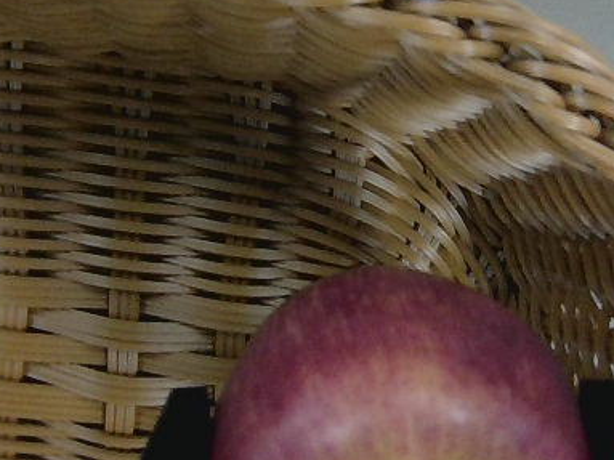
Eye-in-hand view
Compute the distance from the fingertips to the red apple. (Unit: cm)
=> 4.5cm
